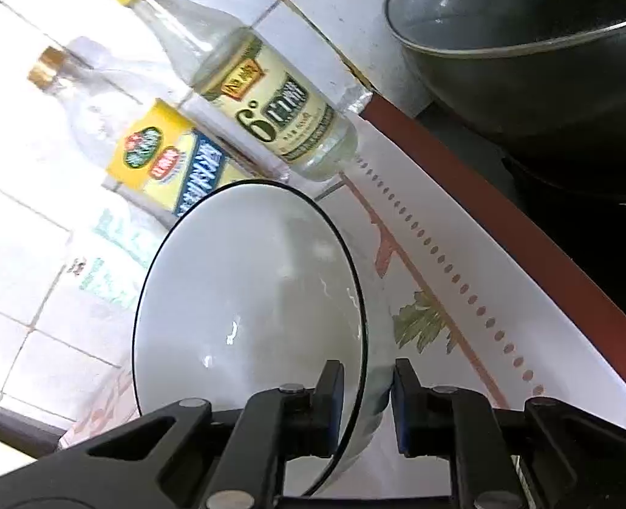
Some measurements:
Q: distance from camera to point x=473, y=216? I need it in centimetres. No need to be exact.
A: About 26 cm
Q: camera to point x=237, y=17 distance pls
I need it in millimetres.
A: About 345 mm
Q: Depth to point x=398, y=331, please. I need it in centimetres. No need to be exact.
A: About 26 cm
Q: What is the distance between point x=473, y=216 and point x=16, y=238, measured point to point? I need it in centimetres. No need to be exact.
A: About 43 cm
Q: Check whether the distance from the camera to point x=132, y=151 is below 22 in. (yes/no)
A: Yes
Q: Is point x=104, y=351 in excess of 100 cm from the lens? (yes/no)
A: No
